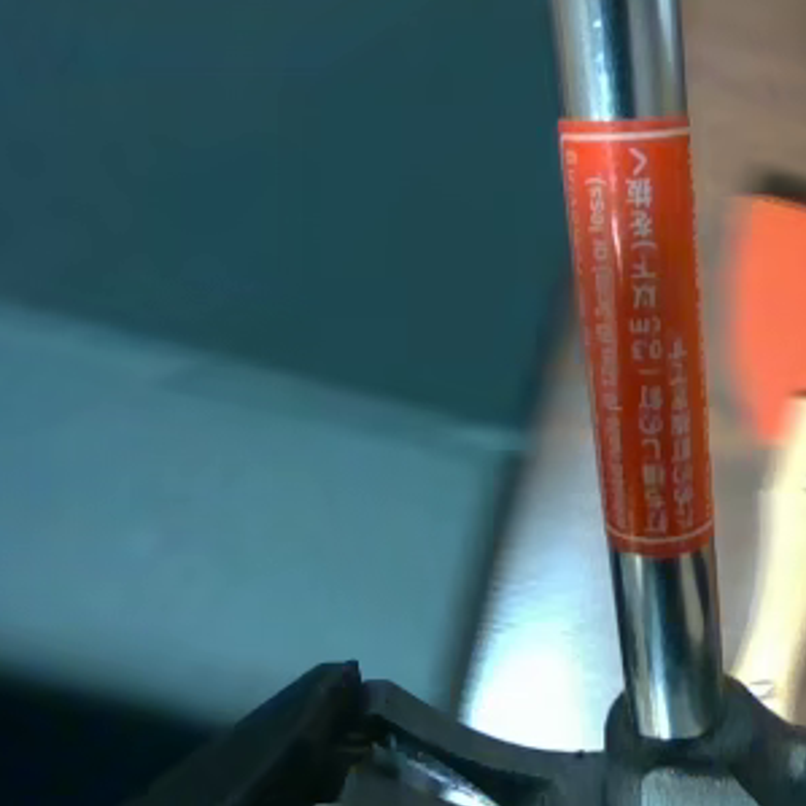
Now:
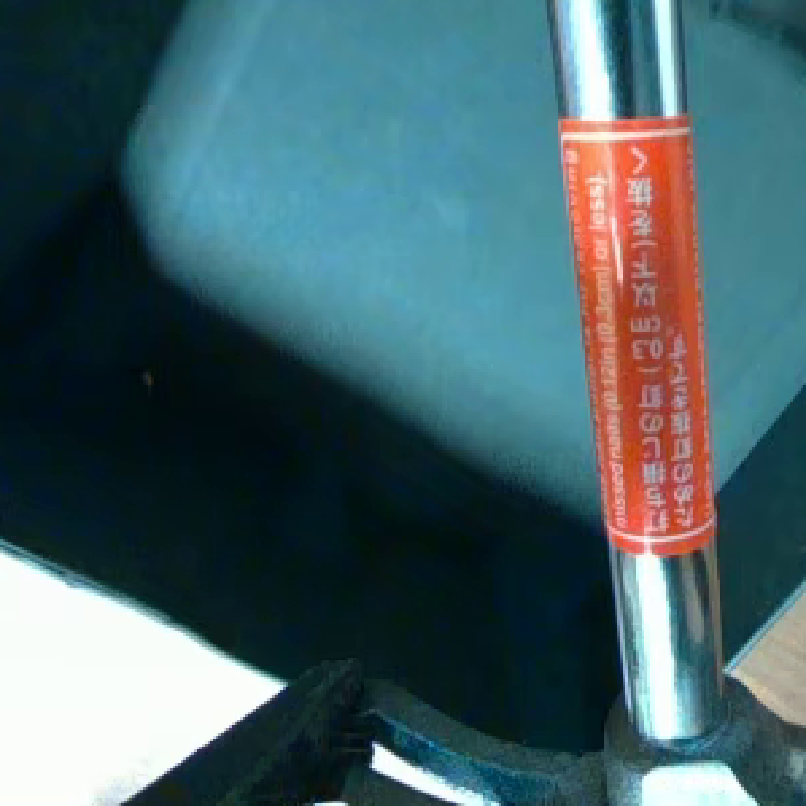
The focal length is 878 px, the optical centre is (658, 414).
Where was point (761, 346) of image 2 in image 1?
[436, 558]
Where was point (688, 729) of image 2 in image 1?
moved
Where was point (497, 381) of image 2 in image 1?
[236, 653]
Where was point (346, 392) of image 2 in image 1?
[121, 699]
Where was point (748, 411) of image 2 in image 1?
[451, 615]
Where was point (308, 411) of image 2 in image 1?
[97, 723]
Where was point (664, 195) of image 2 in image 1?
moved
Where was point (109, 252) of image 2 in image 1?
out of view
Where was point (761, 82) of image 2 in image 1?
[340, 358]
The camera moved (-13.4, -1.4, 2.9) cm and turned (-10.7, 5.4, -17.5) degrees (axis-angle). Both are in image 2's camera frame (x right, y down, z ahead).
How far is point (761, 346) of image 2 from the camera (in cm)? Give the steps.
Match in image 1: (436, 558)
Lens distortion: small
Corrected for the turn = (436, 558) rotated by (10.7, -5.4, 17.5) degrees = (339, 309)
Shift in x = 339 - 761 = -422 px
Pixels from centre = 339 - 658 = -319 px
Depth = (focal length · move right - pixels from centre · move ahead) / shift = (878 · (-13.4) - (-319) · 2.9) / (-422) = (-11765.2 - (-925.1)) / (-422) = -10840.1 / (-422) = 25.7 cm
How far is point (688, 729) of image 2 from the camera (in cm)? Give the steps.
Match in image 1: it moved, so can't triangulate
Depth by eye ≈ 8.3 cm
